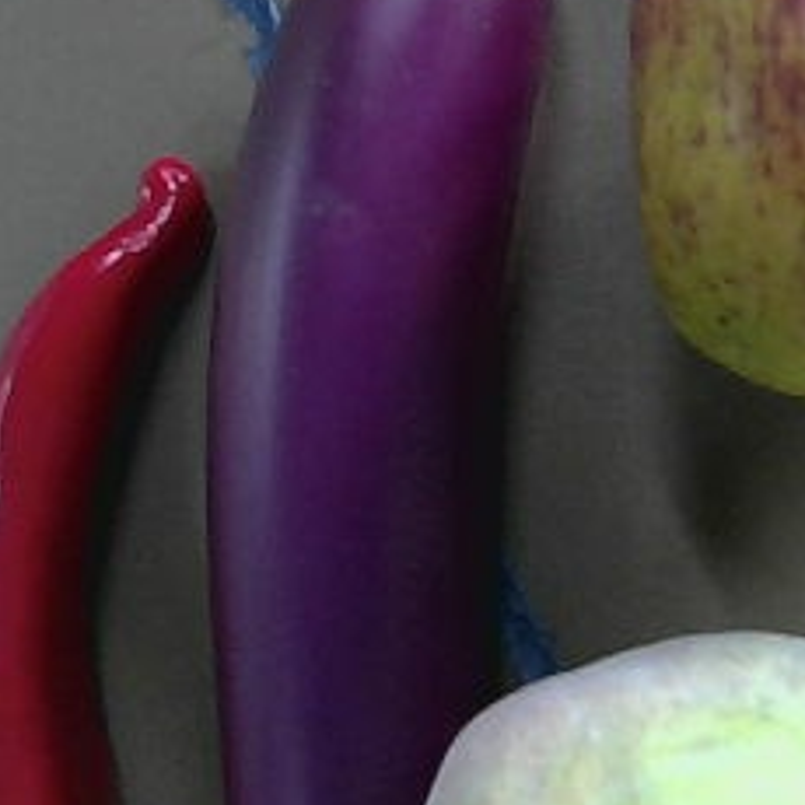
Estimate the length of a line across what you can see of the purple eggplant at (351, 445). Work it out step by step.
True size ≈ 4.3 cm
Endpoints: (211, 434), (500, 458)
Apparent size = √((500 − 211)² + (458 − 434)²) = 290 px
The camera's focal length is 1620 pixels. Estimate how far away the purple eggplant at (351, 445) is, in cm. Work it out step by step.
Distance = focal length × true size ÷ apparent size = 1620 × 4.3 ÷ 290 = 24.0 cm
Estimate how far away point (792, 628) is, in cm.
24.9
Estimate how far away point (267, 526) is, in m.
0.23
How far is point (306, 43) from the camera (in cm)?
23.8
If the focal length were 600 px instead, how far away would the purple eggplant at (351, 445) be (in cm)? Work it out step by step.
Distance = focal length × true size ÷ apparent size = 600 × 4.3 ÷ 290 = 8.9 cm
